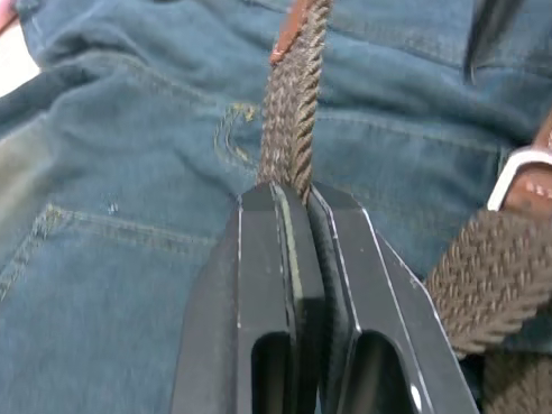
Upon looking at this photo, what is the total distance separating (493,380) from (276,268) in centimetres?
8.6

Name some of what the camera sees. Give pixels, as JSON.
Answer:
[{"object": "braided belt", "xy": [295, 91]}]

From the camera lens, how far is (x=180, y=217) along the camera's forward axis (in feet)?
0.73

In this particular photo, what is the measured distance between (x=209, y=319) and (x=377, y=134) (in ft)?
0.55

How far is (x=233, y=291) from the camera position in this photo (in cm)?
6.3

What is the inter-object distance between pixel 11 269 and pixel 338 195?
202 mm

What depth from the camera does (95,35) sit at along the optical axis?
309 mm

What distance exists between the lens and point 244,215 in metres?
0.07

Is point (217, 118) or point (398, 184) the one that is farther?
point (217, 118)

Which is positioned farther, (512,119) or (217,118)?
(217,118)

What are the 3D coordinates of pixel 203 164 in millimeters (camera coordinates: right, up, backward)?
(-40, 23, -238)

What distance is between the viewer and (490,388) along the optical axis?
0.12m

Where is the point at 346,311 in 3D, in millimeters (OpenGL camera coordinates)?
(9, -14, -61)

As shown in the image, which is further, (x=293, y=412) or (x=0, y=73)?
(x=0, y=73)

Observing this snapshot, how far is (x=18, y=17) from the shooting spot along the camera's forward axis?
1.304 feet

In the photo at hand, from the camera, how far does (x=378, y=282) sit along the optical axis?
64 millimetres

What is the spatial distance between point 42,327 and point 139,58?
0.598 ft

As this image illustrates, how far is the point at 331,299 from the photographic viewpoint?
0.212ft
